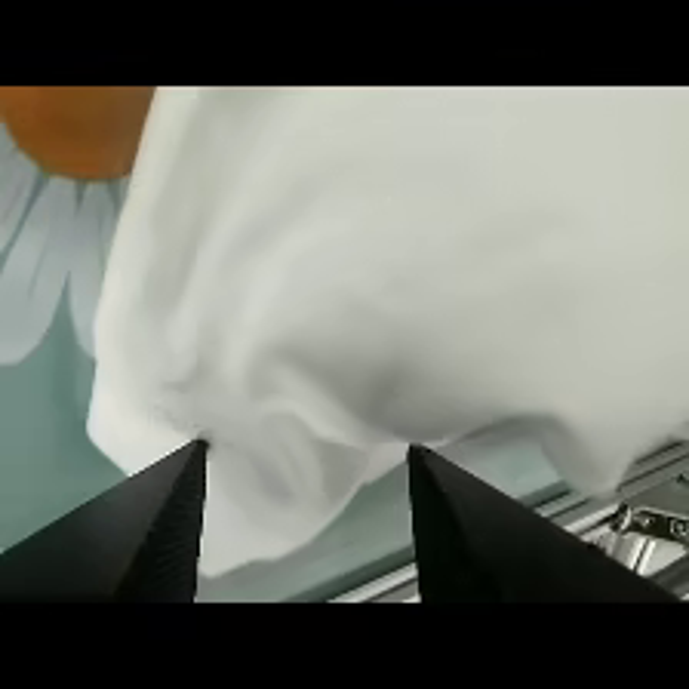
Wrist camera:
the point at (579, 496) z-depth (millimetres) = 353
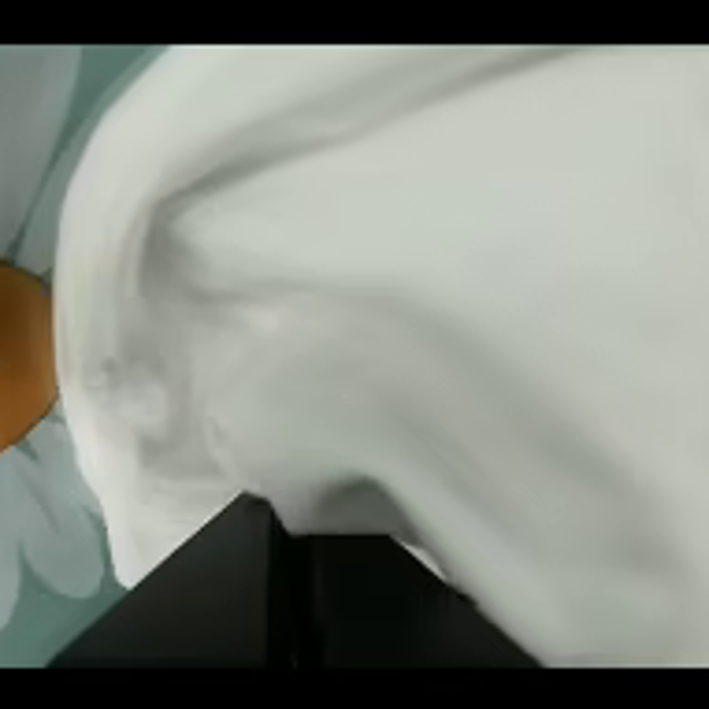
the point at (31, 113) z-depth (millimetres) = 136
